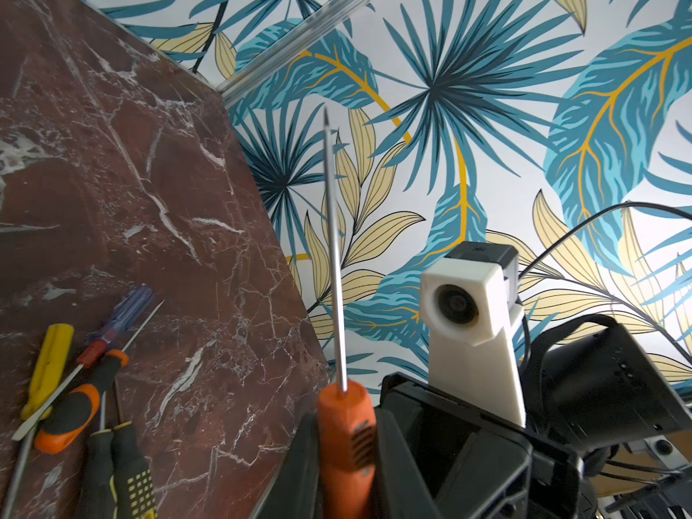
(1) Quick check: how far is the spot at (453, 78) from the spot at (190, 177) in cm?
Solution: It comes to 57.3 centimeters.
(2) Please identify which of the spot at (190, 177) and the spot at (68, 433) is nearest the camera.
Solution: The spot at (68, 433), I think.
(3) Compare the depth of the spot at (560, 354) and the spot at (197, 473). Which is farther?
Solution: The spot at (197, 473) is the farther one.
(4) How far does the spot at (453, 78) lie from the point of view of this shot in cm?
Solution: That's 63.6 centimeters.
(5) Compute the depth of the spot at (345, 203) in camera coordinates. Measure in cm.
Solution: Somewhere near 72.6 centimeters.
